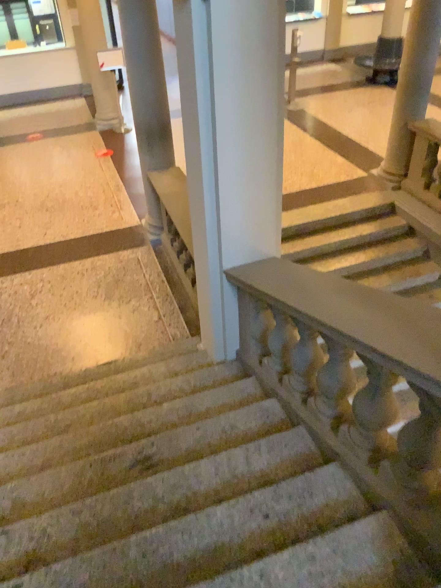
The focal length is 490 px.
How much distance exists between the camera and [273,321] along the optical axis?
3014 mm

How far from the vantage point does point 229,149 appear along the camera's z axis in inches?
103

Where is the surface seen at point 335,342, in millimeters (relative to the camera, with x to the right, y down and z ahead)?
(441, 207, 1851)

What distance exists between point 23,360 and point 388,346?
3611 mm

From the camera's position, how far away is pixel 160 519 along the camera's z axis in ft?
6.98

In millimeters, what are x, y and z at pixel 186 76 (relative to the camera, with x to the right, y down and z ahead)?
(-167, -1061, 2436)

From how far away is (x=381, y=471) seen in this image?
6.36 feet

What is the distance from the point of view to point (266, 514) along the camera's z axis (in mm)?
2002

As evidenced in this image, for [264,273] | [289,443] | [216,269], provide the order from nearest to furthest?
1. [289,443]
2. [264,273]
3. [216,269]

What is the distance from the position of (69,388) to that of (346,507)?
2.46 m

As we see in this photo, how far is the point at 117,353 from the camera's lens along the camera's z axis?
4.31 metres

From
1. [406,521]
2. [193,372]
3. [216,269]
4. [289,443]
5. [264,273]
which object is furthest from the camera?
[193,372]

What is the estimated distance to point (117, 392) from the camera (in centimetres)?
353

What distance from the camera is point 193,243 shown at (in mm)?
3475

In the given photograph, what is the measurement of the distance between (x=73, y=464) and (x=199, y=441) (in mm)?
706

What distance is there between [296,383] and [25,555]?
1.52 meters

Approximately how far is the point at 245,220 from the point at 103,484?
5.38 ft

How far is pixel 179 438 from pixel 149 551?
86 centimetres

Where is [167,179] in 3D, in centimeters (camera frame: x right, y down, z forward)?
(-52, -109, 491)

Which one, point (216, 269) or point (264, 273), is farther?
point (216, 269)

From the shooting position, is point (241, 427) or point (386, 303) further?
point (241, 427)

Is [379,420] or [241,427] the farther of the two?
[241,427]

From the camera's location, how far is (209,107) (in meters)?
2.51
